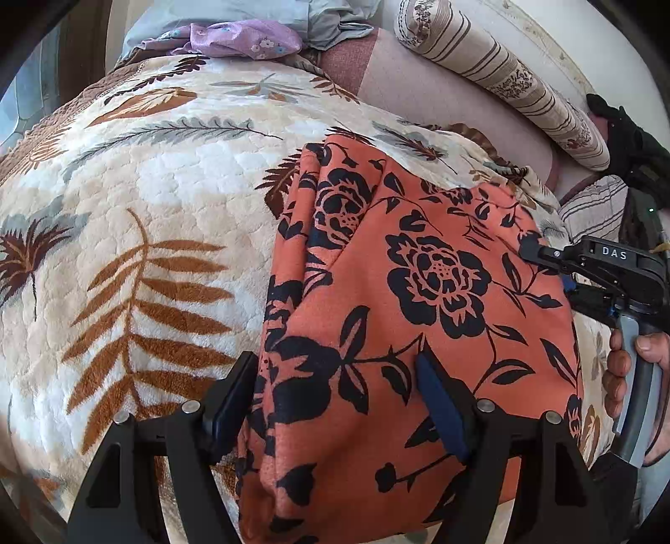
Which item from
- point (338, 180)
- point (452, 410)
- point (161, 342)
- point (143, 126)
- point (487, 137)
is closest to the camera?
point (452, 410)

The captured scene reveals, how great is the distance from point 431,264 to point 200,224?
0.484 feet

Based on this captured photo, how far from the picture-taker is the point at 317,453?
0.221ft

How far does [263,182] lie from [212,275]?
0.100 metres

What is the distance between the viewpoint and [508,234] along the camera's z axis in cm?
18.8

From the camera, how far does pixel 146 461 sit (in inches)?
2.04

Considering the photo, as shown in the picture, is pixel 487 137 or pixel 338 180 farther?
pixel 487 137

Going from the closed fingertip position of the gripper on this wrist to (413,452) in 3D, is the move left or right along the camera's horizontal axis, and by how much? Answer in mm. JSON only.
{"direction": "right", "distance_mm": 32}

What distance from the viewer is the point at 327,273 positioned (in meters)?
0.109

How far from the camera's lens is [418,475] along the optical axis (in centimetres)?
7.8

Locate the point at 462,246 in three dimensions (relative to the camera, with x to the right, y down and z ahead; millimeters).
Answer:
(88, -28, 159)

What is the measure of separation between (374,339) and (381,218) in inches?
2.97

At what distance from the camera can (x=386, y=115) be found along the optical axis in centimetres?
41.5

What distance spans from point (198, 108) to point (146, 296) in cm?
26.9

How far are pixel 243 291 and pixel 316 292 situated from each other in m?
0.058

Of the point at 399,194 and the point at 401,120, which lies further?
the point at 401,120

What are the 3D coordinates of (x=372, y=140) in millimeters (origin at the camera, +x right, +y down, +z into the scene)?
(51, -198, 303)

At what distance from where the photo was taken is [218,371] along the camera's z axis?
110 mm

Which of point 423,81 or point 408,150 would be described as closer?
point 408,150

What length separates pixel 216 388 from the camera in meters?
0.079

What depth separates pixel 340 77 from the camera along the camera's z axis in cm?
41.5

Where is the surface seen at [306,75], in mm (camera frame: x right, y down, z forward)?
(-54, -413, 373)

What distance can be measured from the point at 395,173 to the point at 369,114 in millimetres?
294

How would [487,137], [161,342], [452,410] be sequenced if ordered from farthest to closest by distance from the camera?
1. [487,137]
2. [161,342]
3. [452,410]

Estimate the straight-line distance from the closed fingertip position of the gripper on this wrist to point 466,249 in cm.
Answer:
11.3

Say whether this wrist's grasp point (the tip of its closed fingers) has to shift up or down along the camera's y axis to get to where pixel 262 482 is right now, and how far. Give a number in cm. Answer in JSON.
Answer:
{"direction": "down", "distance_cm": 2.9}

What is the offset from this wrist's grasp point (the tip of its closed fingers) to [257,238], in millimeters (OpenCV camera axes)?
(-50, -67, 32)
